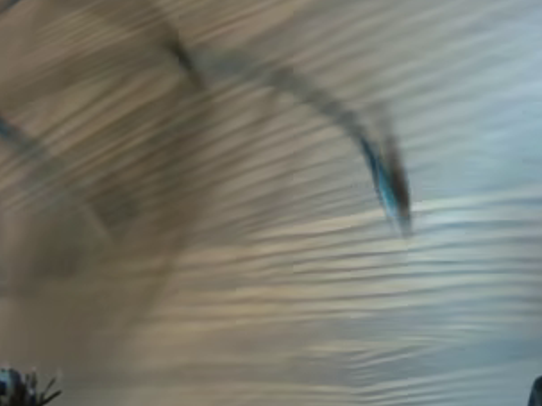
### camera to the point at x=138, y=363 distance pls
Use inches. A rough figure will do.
15 inches.

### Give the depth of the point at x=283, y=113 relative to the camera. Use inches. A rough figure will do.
13 inches.

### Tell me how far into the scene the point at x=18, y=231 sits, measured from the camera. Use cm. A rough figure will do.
45 centimeters.

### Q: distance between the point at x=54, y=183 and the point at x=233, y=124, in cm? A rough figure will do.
16 centimeters.

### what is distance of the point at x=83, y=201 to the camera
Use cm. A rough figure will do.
41 centimeters.

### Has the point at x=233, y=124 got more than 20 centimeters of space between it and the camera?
Yes.

